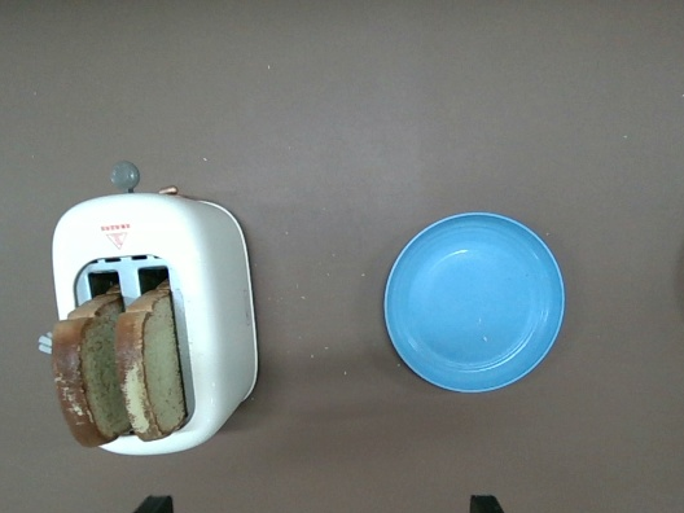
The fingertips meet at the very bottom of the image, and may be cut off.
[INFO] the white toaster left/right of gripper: left
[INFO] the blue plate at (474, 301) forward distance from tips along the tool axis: 41 cm
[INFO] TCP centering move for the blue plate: 14 cm right / 4 cm up
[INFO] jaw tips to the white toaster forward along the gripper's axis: 27 cm
